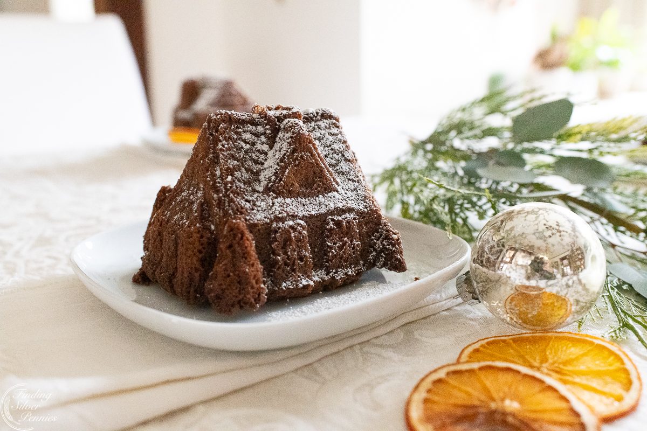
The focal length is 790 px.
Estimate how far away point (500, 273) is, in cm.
35.5
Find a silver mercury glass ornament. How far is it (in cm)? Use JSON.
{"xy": [538, 266], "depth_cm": 34.7}
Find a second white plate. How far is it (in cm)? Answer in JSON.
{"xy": [271, 318], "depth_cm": 36.2}
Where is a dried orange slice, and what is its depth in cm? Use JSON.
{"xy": [570, 366], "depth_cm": 32.6}
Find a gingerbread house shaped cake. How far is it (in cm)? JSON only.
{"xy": [267, 214], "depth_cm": 37.6}
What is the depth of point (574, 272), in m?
0.35
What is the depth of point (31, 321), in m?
0.37
